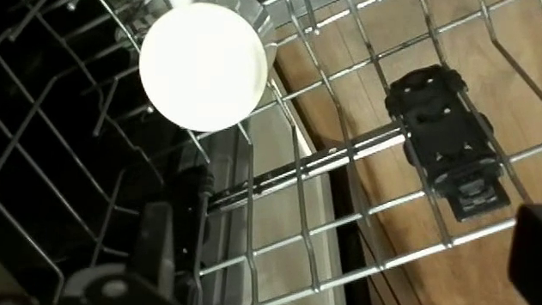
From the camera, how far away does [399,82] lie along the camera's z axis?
0.51m

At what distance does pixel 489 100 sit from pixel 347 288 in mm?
520

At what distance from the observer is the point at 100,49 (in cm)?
49.8

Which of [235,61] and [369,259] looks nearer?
[235,61]

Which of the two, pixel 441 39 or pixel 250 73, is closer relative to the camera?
pixel 250 73

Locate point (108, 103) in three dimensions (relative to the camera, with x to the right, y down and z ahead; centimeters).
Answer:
(-12.2, -3.7, 46.7)

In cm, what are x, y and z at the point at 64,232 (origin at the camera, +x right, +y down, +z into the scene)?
(-14.8, 5.7, 44.1)

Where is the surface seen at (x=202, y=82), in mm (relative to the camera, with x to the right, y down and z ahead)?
(-43, -43, 390)

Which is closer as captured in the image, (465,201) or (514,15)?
(465,201)

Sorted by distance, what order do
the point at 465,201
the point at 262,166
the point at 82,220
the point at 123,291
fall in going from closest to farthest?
the point at 123,291, the point at 465,201, the point at 82,220, the point at 262,166

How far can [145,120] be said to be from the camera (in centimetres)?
52.8

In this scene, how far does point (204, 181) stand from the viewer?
52.0cm

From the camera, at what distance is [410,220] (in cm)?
132.7

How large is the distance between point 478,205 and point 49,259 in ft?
0.89

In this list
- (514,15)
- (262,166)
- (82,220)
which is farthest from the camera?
(514,15)

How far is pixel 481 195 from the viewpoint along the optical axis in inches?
14.75

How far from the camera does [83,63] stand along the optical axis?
49.7 centimetres

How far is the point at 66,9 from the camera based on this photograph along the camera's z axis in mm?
467

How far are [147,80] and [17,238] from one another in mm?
131

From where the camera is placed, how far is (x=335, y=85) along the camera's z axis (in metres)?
1.17

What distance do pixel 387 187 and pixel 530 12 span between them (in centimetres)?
41.3

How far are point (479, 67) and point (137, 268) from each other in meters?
1.14

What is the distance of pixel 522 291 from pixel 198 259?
30.6 cm
